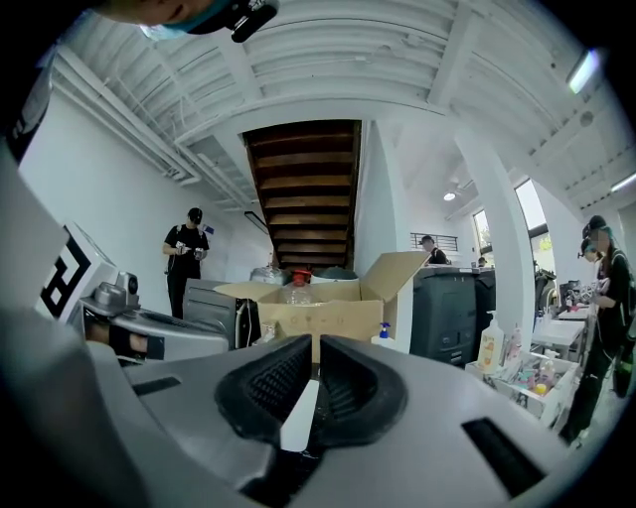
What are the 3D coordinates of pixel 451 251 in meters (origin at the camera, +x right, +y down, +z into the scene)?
(3.681, -0.166, 3.350)

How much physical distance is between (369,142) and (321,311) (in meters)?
1.755

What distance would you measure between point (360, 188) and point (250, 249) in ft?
7.790

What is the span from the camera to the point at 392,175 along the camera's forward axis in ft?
2.972

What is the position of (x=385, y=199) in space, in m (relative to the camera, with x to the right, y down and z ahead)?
(0.489, -0.425, 1.012)

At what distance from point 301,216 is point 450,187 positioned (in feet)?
9.533

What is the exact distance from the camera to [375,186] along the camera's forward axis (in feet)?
4.133

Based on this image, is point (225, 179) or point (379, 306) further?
point (225, 179)

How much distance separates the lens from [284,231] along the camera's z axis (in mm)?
2291

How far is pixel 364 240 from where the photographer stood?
5.841ft

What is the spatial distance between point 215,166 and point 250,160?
1.875ft

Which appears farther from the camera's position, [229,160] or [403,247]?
[229,160]

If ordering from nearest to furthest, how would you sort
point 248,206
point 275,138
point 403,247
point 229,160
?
point 403,247
point 275,138
point 229,160
point 248,206

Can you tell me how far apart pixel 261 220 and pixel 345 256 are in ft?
5.709

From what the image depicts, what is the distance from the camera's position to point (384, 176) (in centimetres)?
100.0

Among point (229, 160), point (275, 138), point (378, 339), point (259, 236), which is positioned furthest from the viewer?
point (259, 236)

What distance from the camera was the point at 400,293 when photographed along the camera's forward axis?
733mm

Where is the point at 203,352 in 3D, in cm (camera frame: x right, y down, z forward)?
(-10.0, 8.3, 9.7)

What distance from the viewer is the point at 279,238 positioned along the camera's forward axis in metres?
2.282

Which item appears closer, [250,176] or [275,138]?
[275,138]

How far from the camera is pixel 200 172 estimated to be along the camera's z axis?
62.43 inches

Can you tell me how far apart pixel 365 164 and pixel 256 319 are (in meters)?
1.991

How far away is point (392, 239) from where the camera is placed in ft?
2.908
